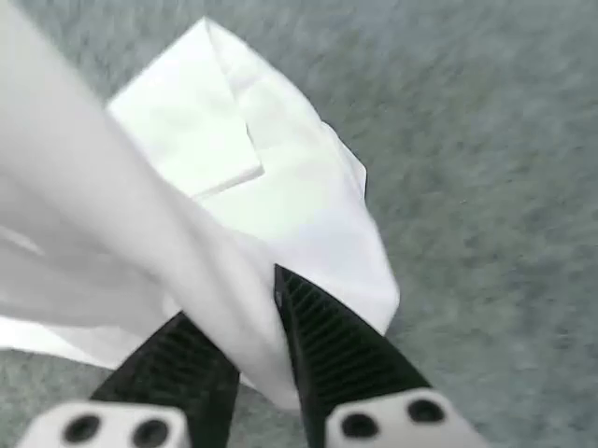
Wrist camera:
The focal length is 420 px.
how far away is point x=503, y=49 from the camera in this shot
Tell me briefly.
8.1 inches or so.

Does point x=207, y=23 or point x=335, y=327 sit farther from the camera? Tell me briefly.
Point x=207, y=23 is deeper.

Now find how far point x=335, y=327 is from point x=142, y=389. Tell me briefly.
Close to 1.9 inches.

